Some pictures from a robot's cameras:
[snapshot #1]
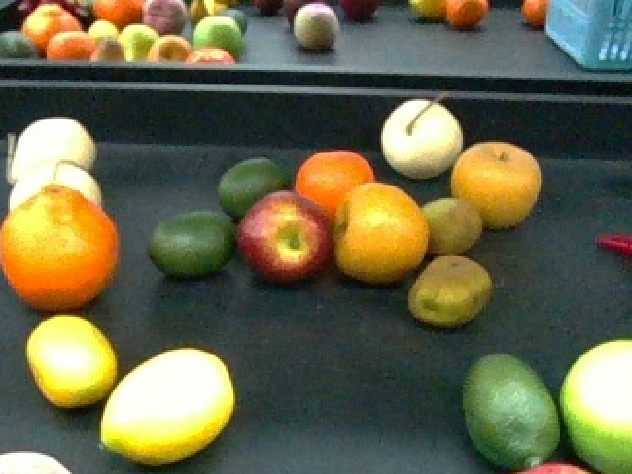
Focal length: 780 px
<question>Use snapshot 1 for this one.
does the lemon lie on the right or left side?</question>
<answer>left</answer>
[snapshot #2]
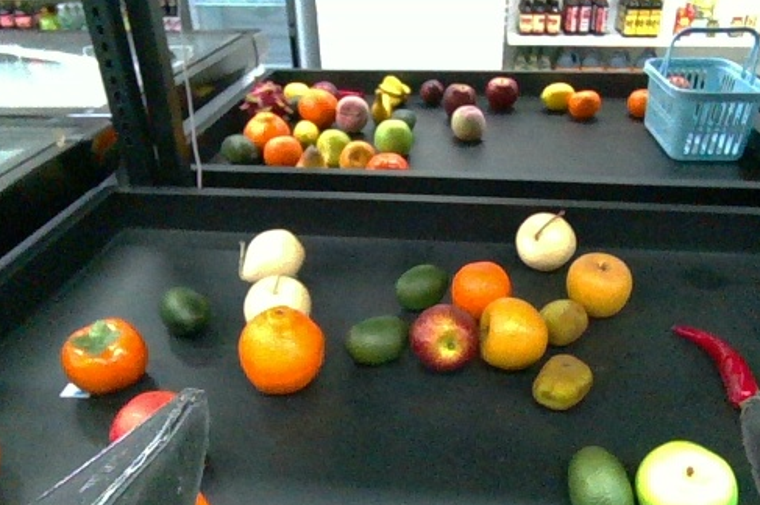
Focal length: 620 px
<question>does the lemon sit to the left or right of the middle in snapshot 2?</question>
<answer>right</answer>
